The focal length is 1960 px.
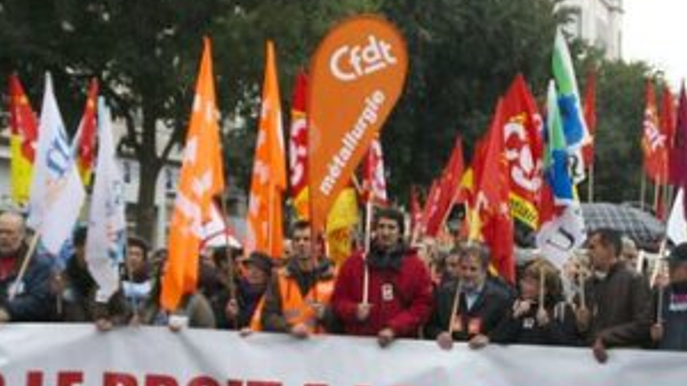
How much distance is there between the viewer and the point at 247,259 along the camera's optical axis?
13.6m

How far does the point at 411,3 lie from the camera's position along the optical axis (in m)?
38.3

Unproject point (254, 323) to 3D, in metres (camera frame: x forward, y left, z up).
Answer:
(12.61, 0.57, -0.83)

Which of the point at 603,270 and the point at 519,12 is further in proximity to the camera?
the point at 519,12

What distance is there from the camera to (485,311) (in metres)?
12.4

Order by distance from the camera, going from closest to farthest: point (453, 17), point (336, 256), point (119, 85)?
point (336, 256), point (119, 85), point (453, 17)

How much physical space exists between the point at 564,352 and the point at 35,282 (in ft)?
11.6

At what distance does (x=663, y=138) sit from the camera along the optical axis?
1725cm

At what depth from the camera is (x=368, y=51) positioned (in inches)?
503

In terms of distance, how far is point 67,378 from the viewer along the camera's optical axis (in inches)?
475

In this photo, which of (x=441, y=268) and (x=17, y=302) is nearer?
(x=17, y=302)

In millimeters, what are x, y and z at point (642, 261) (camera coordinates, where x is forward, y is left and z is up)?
(17315, -2655, -608)

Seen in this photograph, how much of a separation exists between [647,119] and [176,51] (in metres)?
6.73

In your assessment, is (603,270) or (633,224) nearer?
(603,270)

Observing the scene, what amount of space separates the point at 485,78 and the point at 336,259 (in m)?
24.8

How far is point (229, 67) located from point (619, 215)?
24.8 feet

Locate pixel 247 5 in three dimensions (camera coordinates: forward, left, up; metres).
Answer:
(23.19, 1.12, 2.20)

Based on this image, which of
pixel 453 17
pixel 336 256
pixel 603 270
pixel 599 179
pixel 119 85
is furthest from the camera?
pixel 599 179

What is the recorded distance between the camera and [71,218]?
43.2ft

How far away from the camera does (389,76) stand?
1276 cm

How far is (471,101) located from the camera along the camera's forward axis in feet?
128

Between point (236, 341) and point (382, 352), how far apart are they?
903 millimetres

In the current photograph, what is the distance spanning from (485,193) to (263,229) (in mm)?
1601
